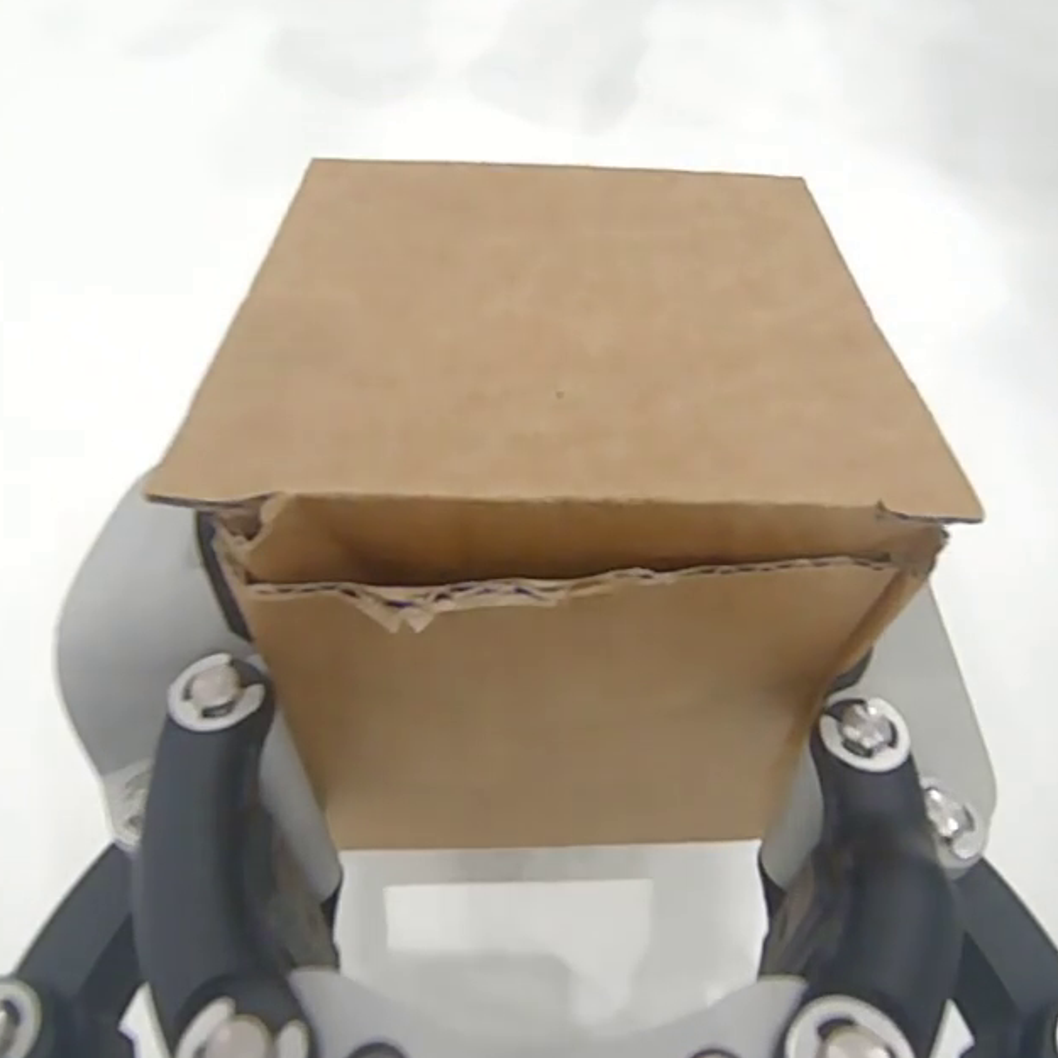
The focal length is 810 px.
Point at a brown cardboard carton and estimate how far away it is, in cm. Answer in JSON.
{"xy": [567, 476], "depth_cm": 8.4}
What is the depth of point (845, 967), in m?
0.071
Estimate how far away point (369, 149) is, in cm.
27.4
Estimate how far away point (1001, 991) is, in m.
0.079
